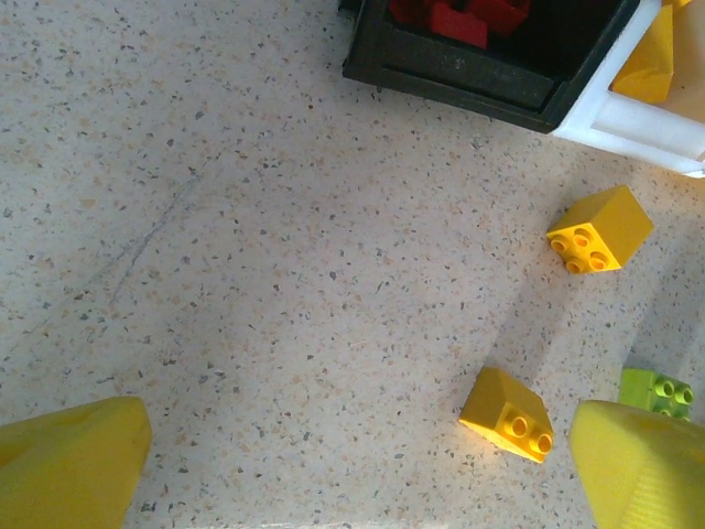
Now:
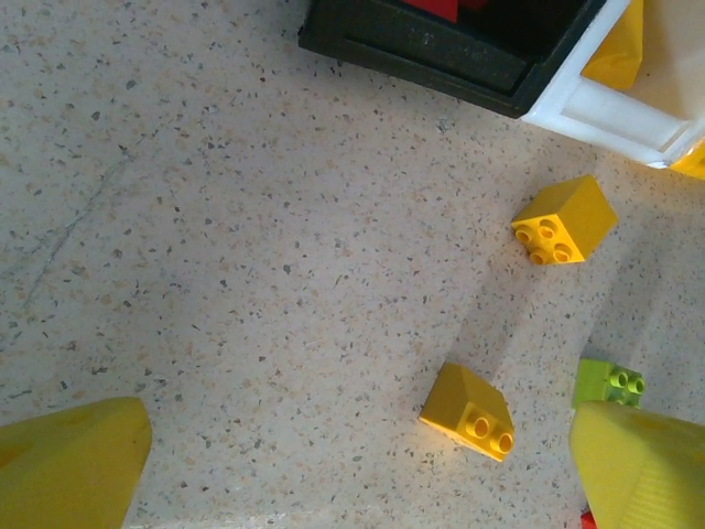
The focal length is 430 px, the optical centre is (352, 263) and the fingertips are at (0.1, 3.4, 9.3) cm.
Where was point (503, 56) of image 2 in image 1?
[531, 76]
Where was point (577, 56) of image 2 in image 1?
[604, 73]
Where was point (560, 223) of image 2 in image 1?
[594, 231]
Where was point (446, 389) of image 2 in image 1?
[485, 391]
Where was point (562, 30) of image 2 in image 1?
[587, 50]
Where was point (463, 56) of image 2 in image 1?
[493, 78]
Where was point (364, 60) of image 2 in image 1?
[401, 85]
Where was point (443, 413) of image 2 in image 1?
[481, 414]
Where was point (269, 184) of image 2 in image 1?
[316, 199]
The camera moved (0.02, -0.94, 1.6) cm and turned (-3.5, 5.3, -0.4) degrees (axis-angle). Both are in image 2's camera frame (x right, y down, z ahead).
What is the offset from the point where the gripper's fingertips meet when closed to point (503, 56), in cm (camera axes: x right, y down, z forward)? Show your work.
Same point in image 1: (531, 76)
Lens distortion: small, but the point shifts too little to triangulate reliably
Depth ≈ 19.5 cm
Right of the camera = (x - centre x) * depth / focal length = (503 - 352) * 19.5 / 430 = 6.8 cm
Down from the camera = (y - centre y) * depth / focal length = (56 - 263) * 19.5 / 430 = -9.4 cm
From the fingertips = (right, down, depth) - fingertips = (6.8, -9.4, 19.5) - (0.1, 3.4, 9.3) = (6.7, -12.8, 10.2) cm
If I closed now, would that point be between the fingertips? no
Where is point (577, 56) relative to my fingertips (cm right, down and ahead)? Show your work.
Same point in image 1: (604, 73)
Lens distortion: small
Without the rotation = (604, 73) rotated by (3.5, -5.3, 0.4) degrees = (561, 53)
Parallax in x = 561 - 577 = -16 px
Pixels from centre = 561 - 352 = 209 px
Depth = (focal length * move right - pixels from centre * move ahead) / parallax = (430 * 0.02 - 209 * 1.6) / (-16) = (8.6 - 334.4) / (-16) = -325.8 / (-16) = 20.4 cm
Right of the camera ≈ 10.9 cm
Down from the camera ≈ -9.9 cm
From the fingertips = (right, down, depth) - fingertips = (10.9, -9.9, 20.4) - (0.1, 3.4, 9.3) = (10.8, -13.3, 11.1) cm
If I closed now, would that point be between the fingertips? no
